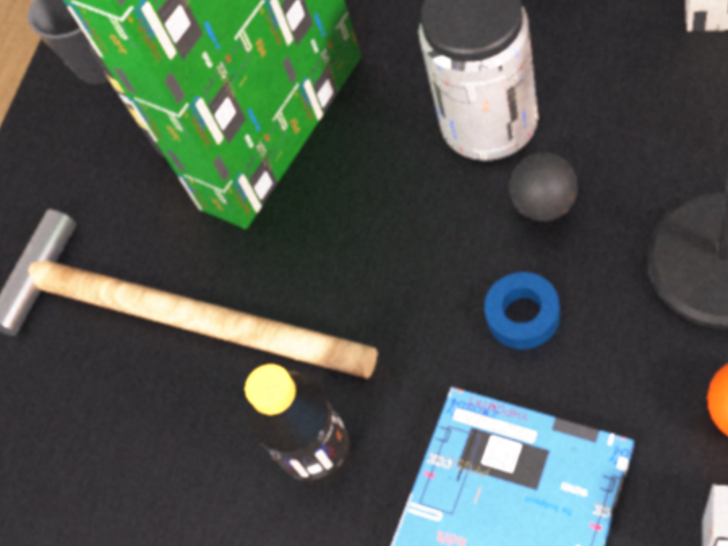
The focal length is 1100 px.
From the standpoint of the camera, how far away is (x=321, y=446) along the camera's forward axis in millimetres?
803

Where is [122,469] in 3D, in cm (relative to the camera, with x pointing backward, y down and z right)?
(-90.1, 15.6, -19.0)

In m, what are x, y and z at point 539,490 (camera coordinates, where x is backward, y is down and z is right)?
(-0.802, 0.161, 0.129)

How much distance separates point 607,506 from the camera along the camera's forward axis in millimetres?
786

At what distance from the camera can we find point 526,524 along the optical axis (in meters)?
0.792

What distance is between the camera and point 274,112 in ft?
3.118

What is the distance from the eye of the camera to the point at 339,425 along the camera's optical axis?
2.728 feet

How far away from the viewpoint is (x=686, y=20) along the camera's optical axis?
0.996 m

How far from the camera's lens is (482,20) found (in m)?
0.849

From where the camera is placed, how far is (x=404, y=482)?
84.8 centimetres

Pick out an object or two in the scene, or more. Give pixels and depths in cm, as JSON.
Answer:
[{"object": "hammer", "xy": [158, 307], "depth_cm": 93.5}, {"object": "jar", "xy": [479, 65], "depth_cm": 85.1}]
